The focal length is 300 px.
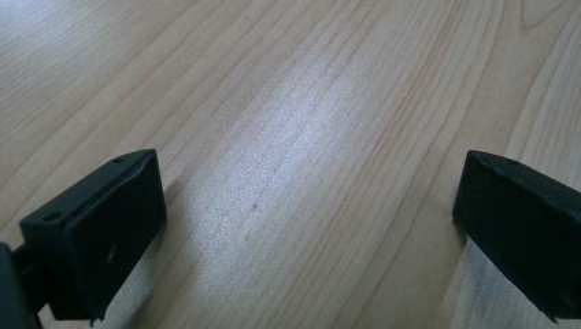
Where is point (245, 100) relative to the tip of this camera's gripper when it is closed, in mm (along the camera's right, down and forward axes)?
(-27, -26, 2)

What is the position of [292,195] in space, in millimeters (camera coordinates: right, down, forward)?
(1, 10, 99)

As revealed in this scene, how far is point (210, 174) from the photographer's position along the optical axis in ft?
0.33

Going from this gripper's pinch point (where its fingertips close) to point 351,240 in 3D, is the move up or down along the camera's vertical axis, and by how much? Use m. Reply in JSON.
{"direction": "down", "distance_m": 0.022}

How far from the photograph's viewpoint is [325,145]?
4.18 inches

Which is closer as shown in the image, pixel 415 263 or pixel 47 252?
pixel 47 252

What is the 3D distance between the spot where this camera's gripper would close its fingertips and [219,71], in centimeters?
5.5

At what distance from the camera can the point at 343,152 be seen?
105mm

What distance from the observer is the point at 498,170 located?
0.07 metres

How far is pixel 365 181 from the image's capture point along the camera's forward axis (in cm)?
10.1

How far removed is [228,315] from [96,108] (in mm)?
88

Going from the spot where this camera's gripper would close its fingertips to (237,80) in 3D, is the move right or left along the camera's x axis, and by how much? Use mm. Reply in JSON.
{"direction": "left", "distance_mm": 31}

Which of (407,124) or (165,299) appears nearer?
(165,299)

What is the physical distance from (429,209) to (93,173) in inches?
3.85

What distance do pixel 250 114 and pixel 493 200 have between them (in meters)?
0.08

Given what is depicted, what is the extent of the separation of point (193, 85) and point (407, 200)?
0.293ft

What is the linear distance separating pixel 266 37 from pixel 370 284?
10.3cm

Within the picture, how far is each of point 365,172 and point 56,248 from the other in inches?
3.35

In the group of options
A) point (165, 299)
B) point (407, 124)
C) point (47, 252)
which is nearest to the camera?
point (47, 252)

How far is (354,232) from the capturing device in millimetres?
95

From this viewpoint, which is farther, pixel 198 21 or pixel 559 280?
pixel 198 21

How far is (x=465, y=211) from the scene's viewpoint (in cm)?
8.4

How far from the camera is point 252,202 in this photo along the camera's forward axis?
98 millimetres

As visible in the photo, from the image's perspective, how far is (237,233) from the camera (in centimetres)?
9.4

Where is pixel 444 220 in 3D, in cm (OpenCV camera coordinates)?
(5.0, 1.8, 9.7)

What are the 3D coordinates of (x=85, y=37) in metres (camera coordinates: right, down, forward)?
(-0.086, -0.053, 0.124)

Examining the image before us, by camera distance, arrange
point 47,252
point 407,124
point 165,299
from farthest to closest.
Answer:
point 407,124 → point 165,299 → point 47,252
